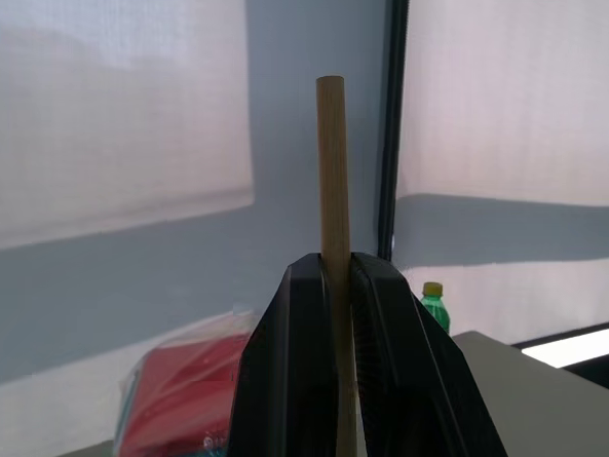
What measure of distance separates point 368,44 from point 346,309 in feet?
2.41

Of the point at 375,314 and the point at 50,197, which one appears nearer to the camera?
the point at 375,314

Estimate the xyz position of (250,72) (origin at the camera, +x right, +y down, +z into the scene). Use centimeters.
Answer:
(-8.5, -24.3, 62.8)

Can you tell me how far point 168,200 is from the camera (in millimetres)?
607

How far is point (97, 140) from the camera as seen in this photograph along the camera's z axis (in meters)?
0.55

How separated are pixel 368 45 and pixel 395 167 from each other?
22.7 cm

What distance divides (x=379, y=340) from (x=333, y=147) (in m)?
0.05

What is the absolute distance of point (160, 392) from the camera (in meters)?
0.47

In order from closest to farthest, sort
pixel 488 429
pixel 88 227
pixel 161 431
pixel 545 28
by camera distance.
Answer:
1. pixel 488 429
2. pixel 161 431
3. pixel 88 227
4. pixel 545 28

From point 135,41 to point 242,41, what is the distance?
0.15 meters

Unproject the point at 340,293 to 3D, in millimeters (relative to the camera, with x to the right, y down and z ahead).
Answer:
(8, 15, 94)

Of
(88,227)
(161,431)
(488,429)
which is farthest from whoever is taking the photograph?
(88,227)

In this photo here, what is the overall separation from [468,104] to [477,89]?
1.30 inches

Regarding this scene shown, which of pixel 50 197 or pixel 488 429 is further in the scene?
pixel 50 197

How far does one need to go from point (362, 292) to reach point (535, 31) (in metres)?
0.96

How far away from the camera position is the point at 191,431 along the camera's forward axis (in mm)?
399

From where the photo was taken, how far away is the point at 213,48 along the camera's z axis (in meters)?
0.59

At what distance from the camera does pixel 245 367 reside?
0.07m

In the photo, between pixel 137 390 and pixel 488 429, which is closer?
pixel 488 429

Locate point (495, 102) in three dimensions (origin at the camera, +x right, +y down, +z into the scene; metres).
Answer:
(0.389, -0.258, 0.823)

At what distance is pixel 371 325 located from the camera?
70 mm

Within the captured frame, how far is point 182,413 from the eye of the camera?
42.3 centimetres

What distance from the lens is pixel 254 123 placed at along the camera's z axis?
2.119ft
